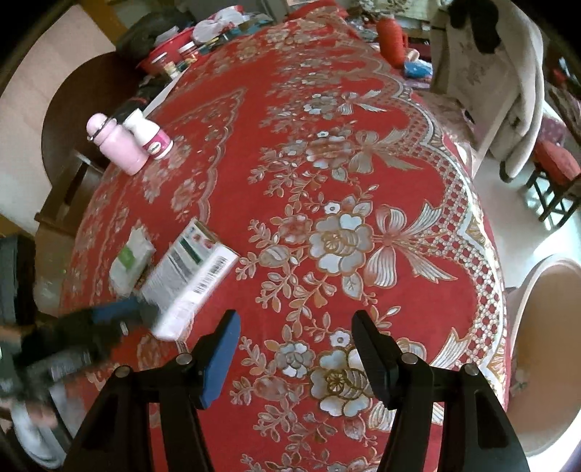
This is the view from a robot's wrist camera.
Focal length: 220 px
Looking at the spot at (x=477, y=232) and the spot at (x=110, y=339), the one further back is the spot at (x=477, y=232).
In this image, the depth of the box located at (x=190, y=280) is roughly 167 mm.
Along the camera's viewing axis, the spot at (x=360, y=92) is 239 mm out.
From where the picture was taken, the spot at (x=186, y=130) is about 350 mm away.
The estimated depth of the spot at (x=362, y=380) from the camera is 128 mm.
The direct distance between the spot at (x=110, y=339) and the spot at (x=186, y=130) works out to 397 mm.
